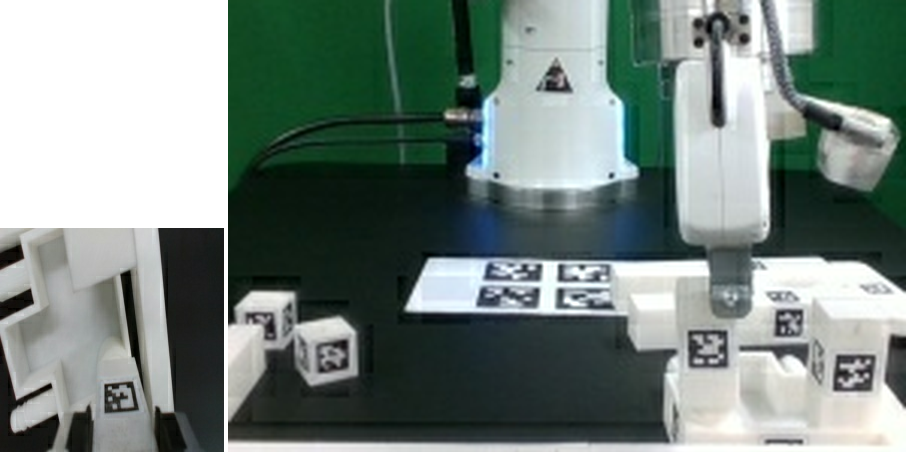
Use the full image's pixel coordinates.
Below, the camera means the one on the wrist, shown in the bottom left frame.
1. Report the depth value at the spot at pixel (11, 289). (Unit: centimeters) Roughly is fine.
~13 cm
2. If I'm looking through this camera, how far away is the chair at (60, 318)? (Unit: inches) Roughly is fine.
~6 in
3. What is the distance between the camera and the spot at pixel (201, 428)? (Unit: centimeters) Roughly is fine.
~20 cm
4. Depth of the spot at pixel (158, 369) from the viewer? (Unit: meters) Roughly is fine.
~0.15 m
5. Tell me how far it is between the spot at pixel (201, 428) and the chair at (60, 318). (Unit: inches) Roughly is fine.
~7 in
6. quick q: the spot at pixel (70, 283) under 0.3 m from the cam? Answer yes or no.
Yes
